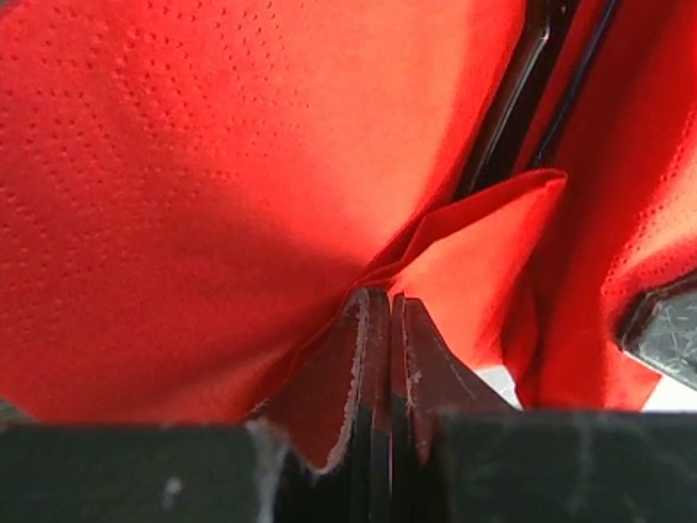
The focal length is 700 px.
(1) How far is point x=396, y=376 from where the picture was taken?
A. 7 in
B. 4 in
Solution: B. 4 in
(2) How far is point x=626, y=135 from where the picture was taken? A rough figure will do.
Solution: 6 in
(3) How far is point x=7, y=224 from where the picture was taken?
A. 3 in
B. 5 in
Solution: A. 3 in
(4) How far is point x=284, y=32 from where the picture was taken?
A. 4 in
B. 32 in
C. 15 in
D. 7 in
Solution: A. 4 in
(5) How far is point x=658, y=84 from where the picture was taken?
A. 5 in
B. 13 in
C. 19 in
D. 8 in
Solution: A. 5 in
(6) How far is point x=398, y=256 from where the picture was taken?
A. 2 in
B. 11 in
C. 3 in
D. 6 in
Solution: D. 6 in
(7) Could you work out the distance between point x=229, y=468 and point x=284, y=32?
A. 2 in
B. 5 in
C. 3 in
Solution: C. 3 in
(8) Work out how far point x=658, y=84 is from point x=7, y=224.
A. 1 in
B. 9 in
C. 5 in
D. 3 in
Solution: C. 5 in
